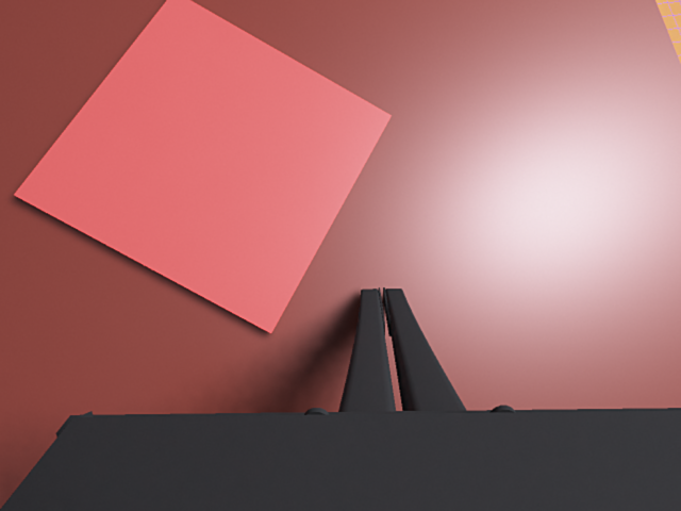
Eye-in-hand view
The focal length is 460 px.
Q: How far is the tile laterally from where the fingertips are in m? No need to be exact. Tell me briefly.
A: Just about 0.06 meters to the left.
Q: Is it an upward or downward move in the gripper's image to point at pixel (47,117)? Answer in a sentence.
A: Head up to aim at pixel (47,117).
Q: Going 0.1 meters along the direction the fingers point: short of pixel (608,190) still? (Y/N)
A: N.
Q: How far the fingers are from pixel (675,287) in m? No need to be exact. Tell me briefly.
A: Estimated at 0.12 meters.
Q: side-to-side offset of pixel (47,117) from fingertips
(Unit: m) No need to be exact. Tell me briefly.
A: Something like 0.11 meters to the left.
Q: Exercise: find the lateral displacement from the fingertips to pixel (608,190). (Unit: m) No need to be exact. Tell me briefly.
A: Maybe 0.09 meters to the right.
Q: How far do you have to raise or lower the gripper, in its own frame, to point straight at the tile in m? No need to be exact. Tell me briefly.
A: Roughly 0.04 meters up.
